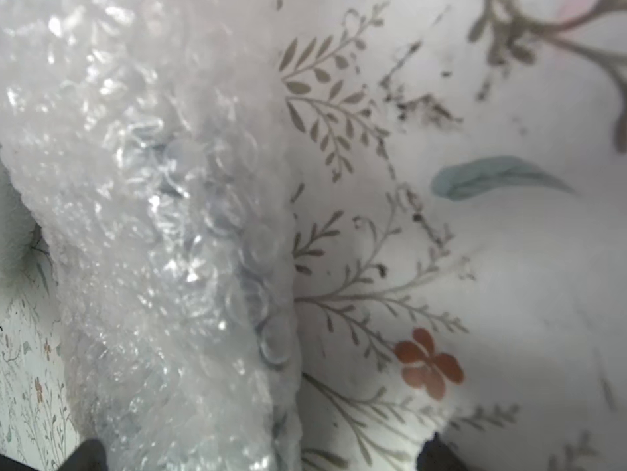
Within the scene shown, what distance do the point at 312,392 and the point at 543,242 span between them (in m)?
0.071

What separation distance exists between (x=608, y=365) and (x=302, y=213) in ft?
0.235

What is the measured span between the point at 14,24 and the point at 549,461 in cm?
13.2

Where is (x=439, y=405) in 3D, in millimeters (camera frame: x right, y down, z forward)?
(26, 34, 101)

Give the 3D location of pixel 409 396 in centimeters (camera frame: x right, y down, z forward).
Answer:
(2.1, 3.4, 10.6)

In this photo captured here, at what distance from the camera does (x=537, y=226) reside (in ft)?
0.280

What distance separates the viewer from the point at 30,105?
0.304 feet

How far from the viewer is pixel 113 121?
9.0 cm

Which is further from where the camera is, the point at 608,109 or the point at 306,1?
the point at 306,1

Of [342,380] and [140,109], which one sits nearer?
[140,109]

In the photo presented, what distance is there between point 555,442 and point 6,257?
31.2cm

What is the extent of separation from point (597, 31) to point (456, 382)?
0.065 meters

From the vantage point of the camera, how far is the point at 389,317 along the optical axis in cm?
10.8

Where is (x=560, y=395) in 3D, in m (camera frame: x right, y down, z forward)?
(0.043, 0.026, 0.086)

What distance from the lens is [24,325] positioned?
0.335 m

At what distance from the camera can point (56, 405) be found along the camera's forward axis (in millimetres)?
291

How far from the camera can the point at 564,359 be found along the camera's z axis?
8.5 cm

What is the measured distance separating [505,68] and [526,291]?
38 millimetres

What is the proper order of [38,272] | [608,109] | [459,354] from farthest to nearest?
[38,272] > [459,354] > [608,109]

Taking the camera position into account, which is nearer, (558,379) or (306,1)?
(558,379)

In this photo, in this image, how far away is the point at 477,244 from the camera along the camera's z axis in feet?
0.304

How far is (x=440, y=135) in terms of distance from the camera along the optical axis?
95mm

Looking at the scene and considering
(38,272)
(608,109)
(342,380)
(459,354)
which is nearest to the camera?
(608,109)
